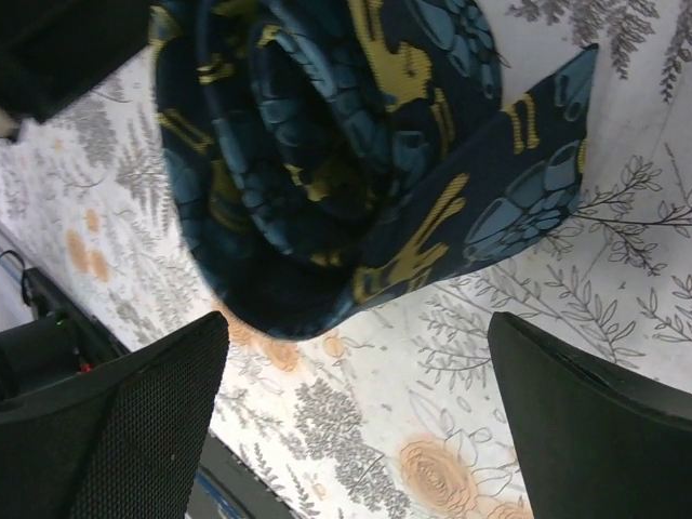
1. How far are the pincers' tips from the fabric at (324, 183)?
5.0 cm
